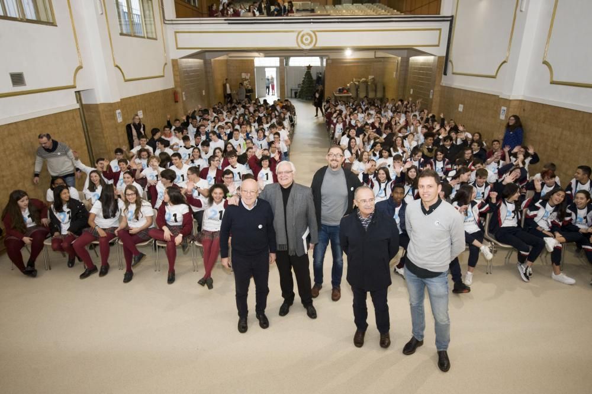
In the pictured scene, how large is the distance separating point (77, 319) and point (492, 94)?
985cm

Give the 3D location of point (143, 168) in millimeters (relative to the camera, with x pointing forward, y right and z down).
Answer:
(6617, -2855, -532)

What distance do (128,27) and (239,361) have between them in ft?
31.6

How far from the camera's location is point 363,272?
3111 mm

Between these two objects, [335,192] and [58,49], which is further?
[58,49]

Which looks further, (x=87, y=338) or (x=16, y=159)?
(x=16, y=159)

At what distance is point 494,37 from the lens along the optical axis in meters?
8.97

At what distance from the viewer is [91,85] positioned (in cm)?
816

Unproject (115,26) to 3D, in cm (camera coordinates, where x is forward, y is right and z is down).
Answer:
(874, -448, -420)

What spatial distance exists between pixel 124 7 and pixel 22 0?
353 centimetres

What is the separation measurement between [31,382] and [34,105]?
17.1 ft

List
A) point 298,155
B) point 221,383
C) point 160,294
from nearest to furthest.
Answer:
1. point 221,383
2. point 160,294
3. point 298,155

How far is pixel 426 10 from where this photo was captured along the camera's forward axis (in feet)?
45.5

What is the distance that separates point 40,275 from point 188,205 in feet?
7.56

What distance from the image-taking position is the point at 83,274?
481cm

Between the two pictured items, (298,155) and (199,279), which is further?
(298,155)

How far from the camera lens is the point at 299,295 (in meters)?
4.07

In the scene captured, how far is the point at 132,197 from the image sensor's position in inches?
184

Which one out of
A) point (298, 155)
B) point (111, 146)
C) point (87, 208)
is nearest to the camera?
point (87, 208)

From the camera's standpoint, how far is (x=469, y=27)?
10305mm

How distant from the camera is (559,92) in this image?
686 centimetres

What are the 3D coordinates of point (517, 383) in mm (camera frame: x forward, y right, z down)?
(3059, 1919, 1609)

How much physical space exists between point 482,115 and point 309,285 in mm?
8147
